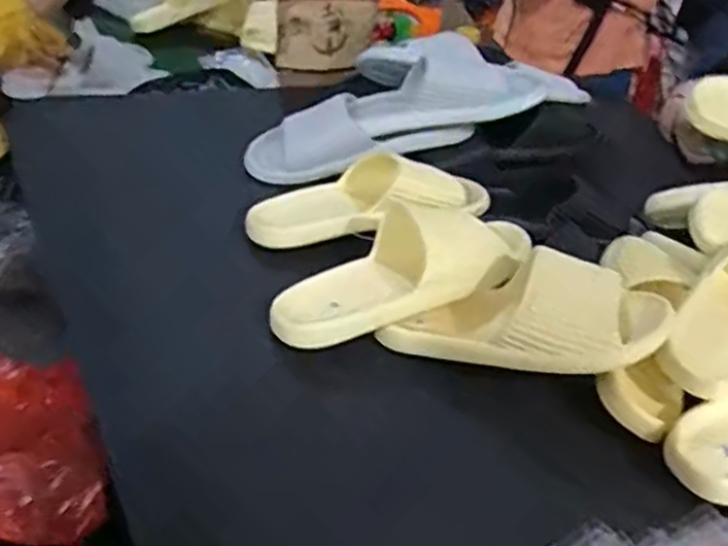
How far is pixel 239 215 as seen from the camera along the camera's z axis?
2.582 ft

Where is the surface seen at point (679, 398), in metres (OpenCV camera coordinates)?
(0.268, 0.107, 0.623)

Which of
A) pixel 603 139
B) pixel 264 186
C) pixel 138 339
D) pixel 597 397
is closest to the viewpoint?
pixel 597 397

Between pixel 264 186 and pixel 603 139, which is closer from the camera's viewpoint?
pixel 264 186

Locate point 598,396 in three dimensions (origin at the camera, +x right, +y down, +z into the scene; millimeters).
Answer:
(197, 103, 615)

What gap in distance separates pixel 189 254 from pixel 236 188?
0.109m

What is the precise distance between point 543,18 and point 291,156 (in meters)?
0.805

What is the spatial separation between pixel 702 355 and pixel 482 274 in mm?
196

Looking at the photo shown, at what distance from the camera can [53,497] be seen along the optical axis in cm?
66.6

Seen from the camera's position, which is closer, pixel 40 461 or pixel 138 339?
pixel 40 461

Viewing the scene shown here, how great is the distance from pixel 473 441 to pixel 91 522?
0.348 m

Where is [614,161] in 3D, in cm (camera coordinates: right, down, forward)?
(33.8, -15.1, 99.3)

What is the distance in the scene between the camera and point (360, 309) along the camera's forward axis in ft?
2.113

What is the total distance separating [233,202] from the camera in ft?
2.710

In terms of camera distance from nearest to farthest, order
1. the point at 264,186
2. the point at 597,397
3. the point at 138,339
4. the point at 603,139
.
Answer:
the point at 597,397 < the point at 138,339 < the point at 264,186 < the point at 603,139

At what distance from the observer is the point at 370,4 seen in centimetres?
115.7

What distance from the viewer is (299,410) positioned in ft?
2.163

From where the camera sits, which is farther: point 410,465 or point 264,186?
point 264,186

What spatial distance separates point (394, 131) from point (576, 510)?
45.9 cm

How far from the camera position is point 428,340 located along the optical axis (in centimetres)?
64.1

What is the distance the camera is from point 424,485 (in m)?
0.652

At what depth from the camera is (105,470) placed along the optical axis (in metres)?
0.681

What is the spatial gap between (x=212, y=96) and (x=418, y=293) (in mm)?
619
